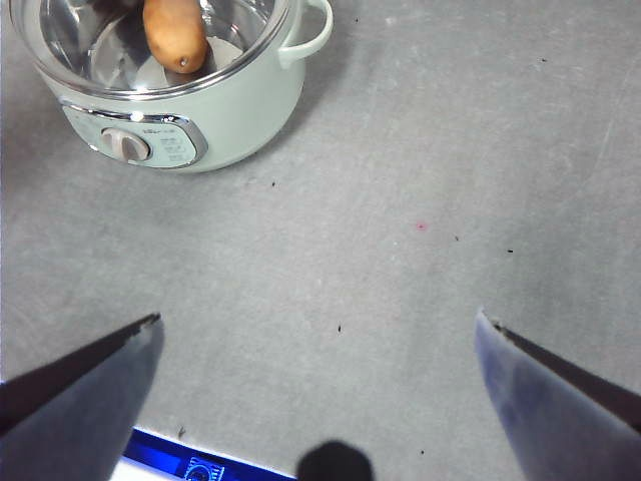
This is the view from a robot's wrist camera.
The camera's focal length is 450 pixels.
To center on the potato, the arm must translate left.
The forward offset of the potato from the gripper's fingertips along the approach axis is 33.0cm.
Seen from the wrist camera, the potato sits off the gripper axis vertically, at 10.0cm up.
